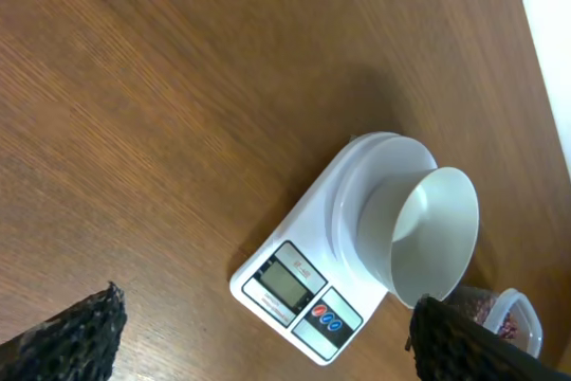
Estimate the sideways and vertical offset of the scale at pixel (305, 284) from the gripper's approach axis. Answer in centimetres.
right by 2.8 and down by 13.3

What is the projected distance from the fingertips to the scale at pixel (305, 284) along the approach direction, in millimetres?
163

